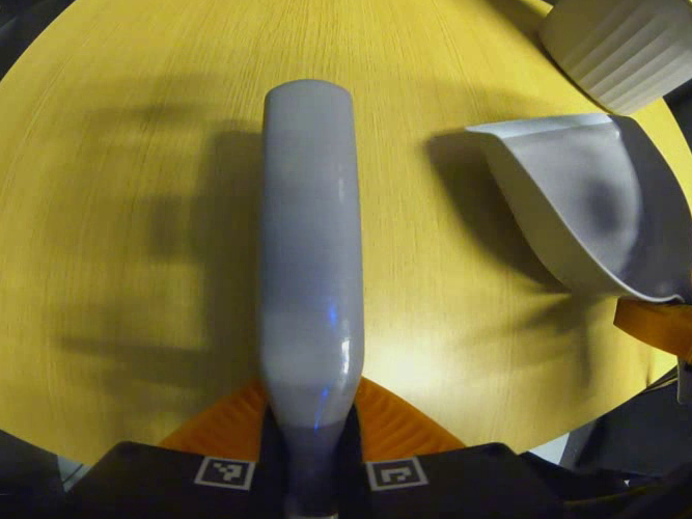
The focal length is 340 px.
Tell me: the spot at pixel (61,320) or the spot at pixel (384,467), which is nearer the camera? Format: JSON
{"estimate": "spot at pixel (384,467)"}
I need the actual distance from the spot at pixel (409,119) to the spot at pixel (79,167), not the on-screen one. Report lengths in cm. Format: JSON
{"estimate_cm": 24.3}
How far are the spot at pixel (384,467) and the spot at pixel (61,320) from each other in cm? Format: JSON
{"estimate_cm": 20.7}
Please tell me the depth of the spot at pixel (79,167) as seen from the camera. Report lengths in cm. Format: JSON
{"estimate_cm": 16.7}
which is nearer, the spot at pixel (409,119) or the spot at pixel (120,363)
Format: JSON
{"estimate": "spot at pixel (120,363)"}
